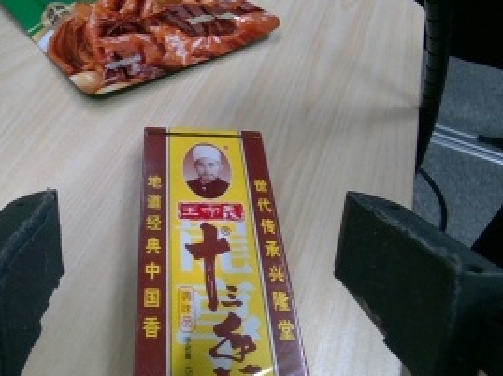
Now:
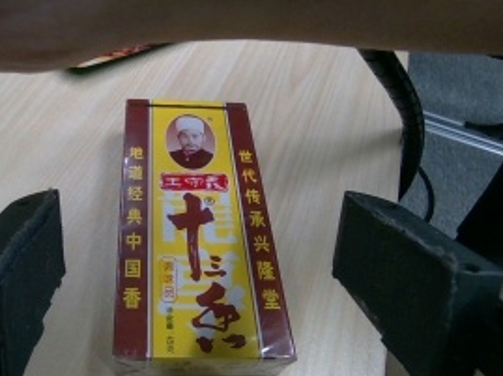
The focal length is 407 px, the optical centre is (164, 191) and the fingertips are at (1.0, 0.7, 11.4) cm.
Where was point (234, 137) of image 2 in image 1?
[249, 166]
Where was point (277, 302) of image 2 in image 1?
[292, 333]
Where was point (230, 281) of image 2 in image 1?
[246, 311]
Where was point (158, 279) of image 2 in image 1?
[176, 309]
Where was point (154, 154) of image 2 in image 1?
[171, 183]
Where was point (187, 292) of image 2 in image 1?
[205, 322]
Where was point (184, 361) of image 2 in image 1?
out of view
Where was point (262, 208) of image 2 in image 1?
[277, 238]
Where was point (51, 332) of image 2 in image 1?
[71, 357]
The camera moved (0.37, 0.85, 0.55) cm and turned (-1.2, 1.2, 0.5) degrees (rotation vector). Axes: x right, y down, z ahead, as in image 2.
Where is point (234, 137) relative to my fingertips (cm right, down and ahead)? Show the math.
In image 1: (249, 166)
Lens distortion: small
With the camera's turn undone = (249, 166) rotated by (1.2, -1.2, -0.5) degrees = (240, 157)
Parallax in y = 157 - 137 = 20 px
Pixels from centre = 157 - 191 = -34 px
Depth = (focal length * move down - pixels from centre * move ahead) / parallax = (407 * 0.85 - (-34) * 0.55) / 20 = (345.95 - (-18.7)) / 20 = 364.65 / 20 = 18.2 cm
Right of the camera = (x - centre x) * depth / focal length = (234 - 164) * 18.2 / 407 = 3.1 cm
Down from the camera = (y - centre y) * depth / focal length = (137 - 191) * 18.2 / 407 = -2.4 cm
From the fingertips = (right, down, depth) - fingertips = (3.1, -2.4, 18.2) - (1.0, 0.7, 11.4) = (2.1, -3.1, 6.8) cm
Would closing now pinch that exact spot? no
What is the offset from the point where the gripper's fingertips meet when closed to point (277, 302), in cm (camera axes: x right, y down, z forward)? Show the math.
In image 1: (292, 333)
Lens distortion: small
With the camera's turn undone = (292, 333) rotated by (1.2, -1.2, -0.5) degrees = (283, 322)
Parallax in y = 322 - 302 = 20 px
Pixels from centre = 322 - 191 = 131 px
Depth = (focal length * move down - pixels from centre * move ahead) / parallax = (407 * 0.85 - 131 * 0.55) / 20 = (345.95 - 72.05) / 20 = 273.9 / 20 = 13.7 cm
Right of the camera = (x - centre x) * depth / focal length = (277 - 164) * 13.7 / 407 = 3.8 cm
Down from the camera = (y - centre y) * depth / focal length = (302 - 191) * 13.7 / 407 = 3.7 cm
From the fingertips = (right, down, depth) - fingertips = (3.8, 3.7, 13.7) - (1.0, 0.7, 11.4) = (2.8, 3.0, 2.3) cm
Would closing now pinch that exact spot? no
